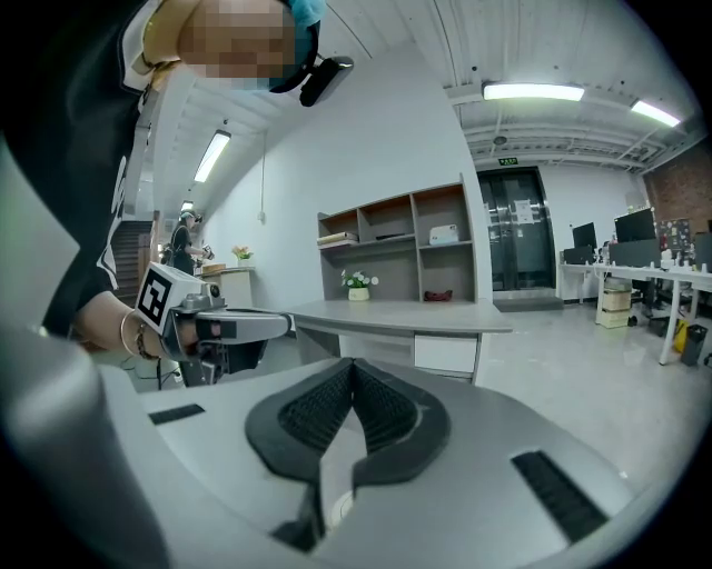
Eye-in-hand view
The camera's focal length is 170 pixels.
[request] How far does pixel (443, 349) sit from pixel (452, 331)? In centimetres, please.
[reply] 9.4 centimetres
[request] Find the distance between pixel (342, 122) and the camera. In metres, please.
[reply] 1.094 metres
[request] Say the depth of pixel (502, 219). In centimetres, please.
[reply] 268.6 centimetres
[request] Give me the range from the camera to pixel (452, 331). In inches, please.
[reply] 17.4 inches
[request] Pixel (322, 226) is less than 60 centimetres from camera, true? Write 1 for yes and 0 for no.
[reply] 0
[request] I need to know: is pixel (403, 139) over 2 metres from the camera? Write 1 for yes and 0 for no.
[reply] 0
